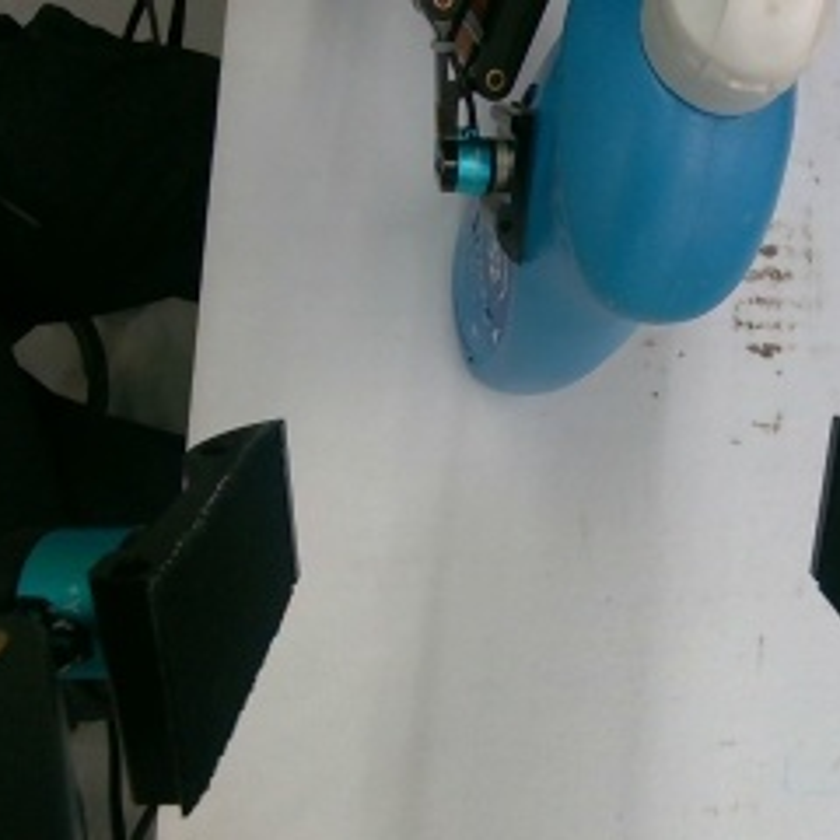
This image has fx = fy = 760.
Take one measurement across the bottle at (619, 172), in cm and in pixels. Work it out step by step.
Real size: about 6.0 cm
Edge pixels: (532, 129), (758, 241)
Apparent size = sqrt((758 - 532)^2 + (241 - 129)^2) = 252 px
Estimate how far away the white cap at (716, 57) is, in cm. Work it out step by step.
Real size: about 2.8 cm
Edge pixels: (649, 57), (810, 57)
Apparent size = 810 - 649 = 161 px
Distance from the camera = focal length * real size / apparent size = 760 * 2.8 / 161 = 13.2 cm
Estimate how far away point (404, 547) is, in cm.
29.7
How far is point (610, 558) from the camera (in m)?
0.31
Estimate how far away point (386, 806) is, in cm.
28.6
